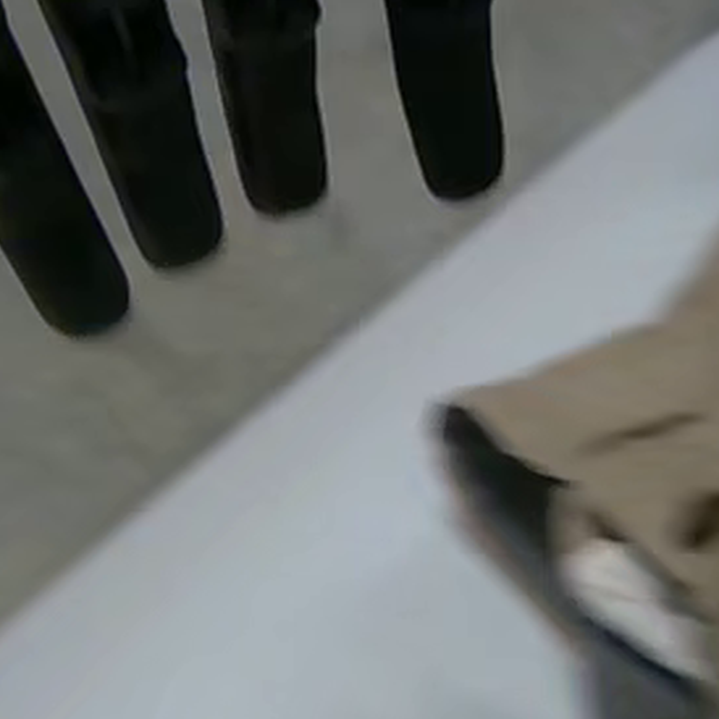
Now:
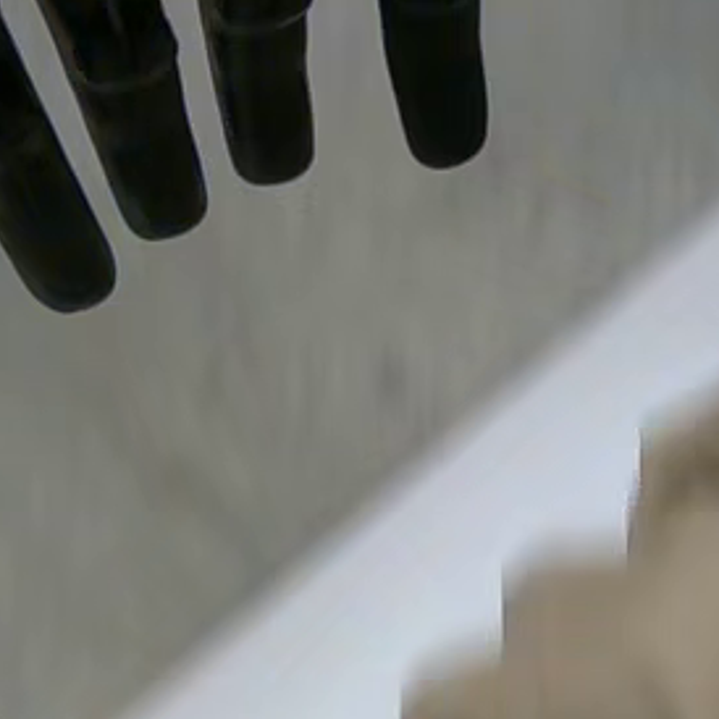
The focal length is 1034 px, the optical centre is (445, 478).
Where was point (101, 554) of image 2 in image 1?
[50, 409]
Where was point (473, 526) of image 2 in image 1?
[424, 384]
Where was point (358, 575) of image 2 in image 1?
[309, 433]
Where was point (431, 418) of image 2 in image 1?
[386, 280]
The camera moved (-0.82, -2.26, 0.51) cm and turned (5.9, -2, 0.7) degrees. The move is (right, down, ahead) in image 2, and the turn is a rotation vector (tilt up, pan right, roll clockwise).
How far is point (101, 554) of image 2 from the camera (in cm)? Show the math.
Match in image 1: (50, 409)
Lens distortion: small
Without the rotation = (50, 409) rotated by (-5.9, 2, -0.7) degrees = (91, 520)
Parallax in y = 520 − 554 = -34 px
Pixels from centre = 520 − 478 = 42 px
Depth = (focal length × move down − pixels from centre × move ahead) / parallax = (1034 × (-2.26) − 42 × 0.51) / (-34) = (-2336.84 − 21.42) / (-34) = -2358.26 / (-34) = 69.4 cm
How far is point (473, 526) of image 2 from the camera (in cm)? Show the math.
Match in image 1: (424, 384)
Lens distortion: small
Without the rotation = (424, 384) rotated by (-5.9, 2, -0.7) degrees = (460, 491)
Parallax in y = 491 − 526 = -35 px
Pixels from centre = 491 − 478 = 13 px
Depth = (focal length × move down − pixels from centre × move ahead) / parallax = (1034 × (-2.26) − 13 × 0.51) / (-35) = (-2336.84 − 6.63) / (-35) = -2343.47 / (-35) = 67.0 cm
